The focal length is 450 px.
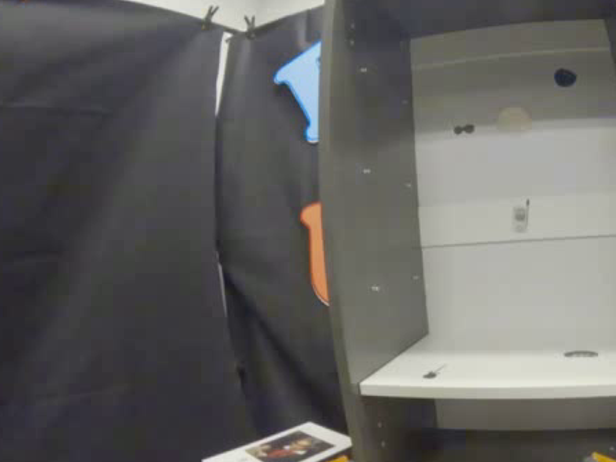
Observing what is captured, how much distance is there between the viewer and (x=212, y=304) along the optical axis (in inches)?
47.71

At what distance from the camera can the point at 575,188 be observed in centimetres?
59.8

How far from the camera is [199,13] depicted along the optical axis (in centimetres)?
132.9

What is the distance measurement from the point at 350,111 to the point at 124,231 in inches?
30.82

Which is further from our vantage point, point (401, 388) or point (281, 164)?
point (281, 164)

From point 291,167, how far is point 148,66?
59.9 centimetres

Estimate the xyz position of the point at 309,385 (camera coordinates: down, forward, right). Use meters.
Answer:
(0.453, 1.116, -0.014)

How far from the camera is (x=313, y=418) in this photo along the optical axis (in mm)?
1108

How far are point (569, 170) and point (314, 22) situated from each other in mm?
984

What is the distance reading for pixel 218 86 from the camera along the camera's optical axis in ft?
4.419

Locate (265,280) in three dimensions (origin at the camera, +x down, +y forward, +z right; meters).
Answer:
(0.146, 1.198, -0.118)

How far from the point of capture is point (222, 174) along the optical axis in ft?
4.288

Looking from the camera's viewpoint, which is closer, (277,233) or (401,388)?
(401,388)

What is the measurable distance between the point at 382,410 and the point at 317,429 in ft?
1.296

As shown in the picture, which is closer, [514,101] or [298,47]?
[514,101]

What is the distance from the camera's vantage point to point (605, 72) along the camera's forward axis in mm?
574

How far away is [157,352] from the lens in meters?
1.078
